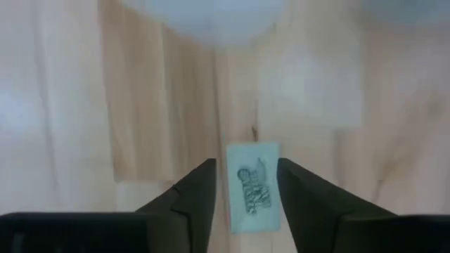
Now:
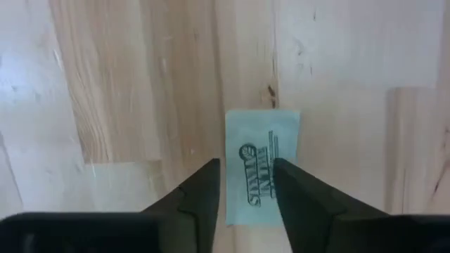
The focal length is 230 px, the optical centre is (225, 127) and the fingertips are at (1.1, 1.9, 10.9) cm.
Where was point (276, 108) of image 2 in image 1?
[259, 141]
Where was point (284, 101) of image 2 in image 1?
[266, 137]
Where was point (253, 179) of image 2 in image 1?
[249, 195]
